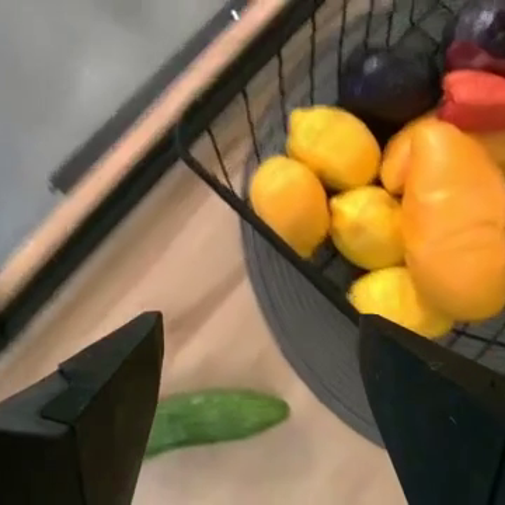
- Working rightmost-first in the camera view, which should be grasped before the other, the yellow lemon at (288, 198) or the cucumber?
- the yellow lemon
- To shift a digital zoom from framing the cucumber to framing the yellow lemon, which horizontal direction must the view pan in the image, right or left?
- right
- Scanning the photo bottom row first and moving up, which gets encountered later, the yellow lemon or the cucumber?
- the yellow lemon
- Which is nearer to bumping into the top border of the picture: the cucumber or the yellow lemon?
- the yellow lemon
